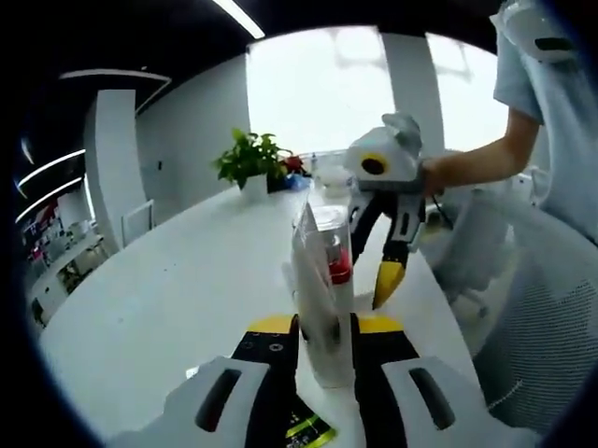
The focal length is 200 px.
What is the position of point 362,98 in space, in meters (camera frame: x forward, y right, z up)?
(1.834, 0.487, 1.476)

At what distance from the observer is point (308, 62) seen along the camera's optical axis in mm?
1689

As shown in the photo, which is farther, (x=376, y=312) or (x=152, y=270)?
(x=152, y=270)

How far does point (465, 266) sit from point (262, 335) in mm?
300

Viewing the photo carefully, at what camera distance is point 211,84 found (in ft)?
5.826

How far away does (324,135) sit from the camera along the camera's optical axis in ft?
6.729

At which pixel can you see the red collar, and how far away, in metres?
(340, 273), 0.138 metres

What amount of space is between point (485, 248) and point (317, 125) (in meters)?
2.173

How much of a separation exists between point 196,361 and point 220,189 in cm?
253.7

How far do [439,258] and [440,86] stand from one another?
8.116 feet

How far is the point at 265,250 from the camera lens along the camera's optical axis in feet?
1.500

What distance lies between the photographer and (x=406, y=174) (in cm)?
17.9

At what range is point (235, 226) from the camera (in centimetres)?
64.5

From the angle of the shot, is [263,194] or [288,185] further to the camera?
[288,185]

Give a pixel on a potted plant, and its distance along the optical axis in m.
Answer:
(249, 161), 0.852 m

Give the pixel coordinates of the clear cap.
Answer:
(321, 280)

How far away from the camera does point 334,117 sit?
6.412 ft

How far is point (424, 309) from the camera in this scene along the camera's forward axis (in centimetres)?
23.4

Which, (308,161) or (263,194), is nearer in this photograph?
(263,194)

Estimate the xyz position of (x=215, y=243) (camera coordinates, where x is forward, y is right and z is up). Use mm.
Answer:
(531, -307, -40)
